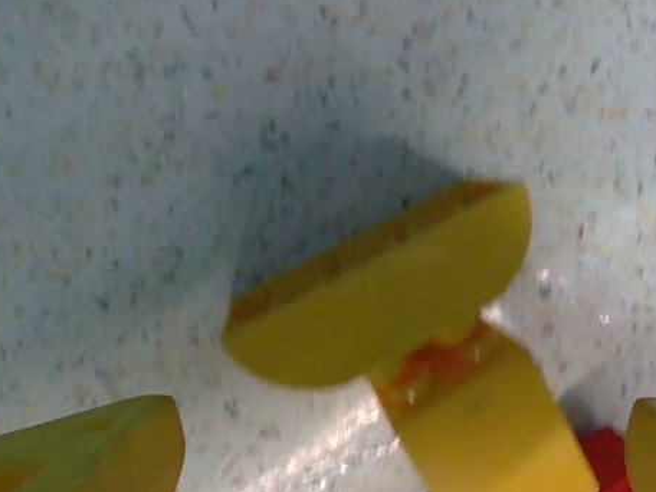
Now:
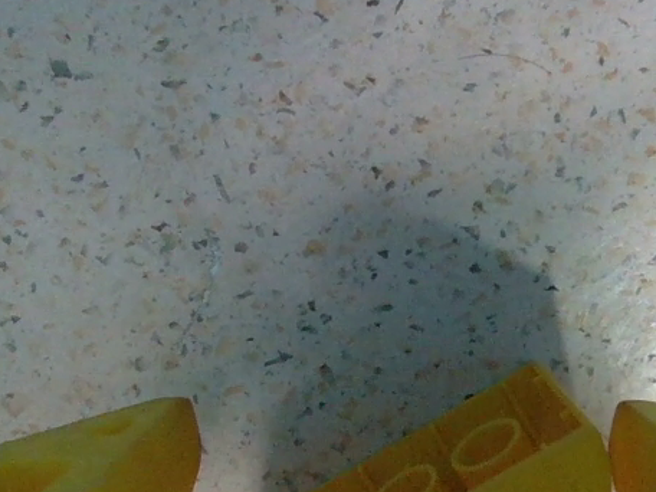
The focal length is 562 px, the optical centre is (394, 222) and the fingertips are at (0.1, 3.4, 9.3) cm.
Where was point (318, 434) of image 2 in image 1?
[281, 237]
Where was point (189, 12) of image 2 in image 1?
out of view
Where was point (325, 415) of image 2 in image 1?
[287, 220]
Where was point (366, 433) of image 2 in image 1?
[321, 234]
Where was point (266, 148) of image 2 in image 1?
out of view
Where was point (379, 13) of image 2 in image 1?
out of view
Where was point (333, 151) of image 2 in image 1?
out of view
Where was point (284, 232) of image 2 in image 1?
[245, 60]
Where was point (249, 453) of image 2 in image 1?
[221, 256]
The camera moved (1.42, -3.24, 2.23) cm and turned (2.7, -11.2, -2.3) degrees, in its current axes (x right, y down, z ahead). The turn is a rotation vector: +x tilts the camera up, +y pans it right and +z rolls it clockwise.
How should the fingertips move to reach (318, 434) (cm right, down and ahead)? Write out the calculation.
Match in image 1: (281, 237)
Lens distortion: small
Corrected for the turn = (281, 237) rotated by (-2.7, 11.2, 2.3) degrees = (391, 261)
Parallax in y = 261 − 434 = -173 px
Pixels from centre = 261 − 222 = 39 px
Depth = (focal length × move down − pixels from centre × move ahead) ÷ parallax = (562 × (-3.24) − 39 × 2.23) ÷ (-173) = (-1820.88 − 86.97) ÷ (-173) = -1907.85 ÷ (-173) = 11.0 cm
Right of the camera = (x − centre x) × depth ÷ focal length = (318 − 394) × 11.0 ÷ 562 = -1.5 cm
Down from the camera = (y − centre y) × depth ÷ focal length = (434 − 222) × 11.0 ÷ 562 = 4.1 cm
Offset = (right, down, depth) − fingertips = (-1.5, 4.1, 11.0) − (0.1, 3.4, 9.3) = (-1.6, 0.7, 1.7) cm
Between the fingers? maybe
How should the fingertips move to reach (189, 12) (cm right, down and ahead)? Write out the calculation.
Match in image 1: out of view, so can't triangulate
Depth by eye ≈ 10.4 cm
Right of the camera = (x − centre x) × depth ÷ focal length = (189 − 394) × 10.4 ÷ 562 = -3.8 cm
Down from the camera = (y − centre y) × depth ÷ focal length = (12 − 222) × 10.4 ÷ 562 = -3.9 cm
Offset = (right, down, depth) − fingertips = (-3.8, -3.9, 10.4) − (0.1, 3.4, 9.3) = (-3.9, -7.3, 1.1) cm
Between the fingers? no
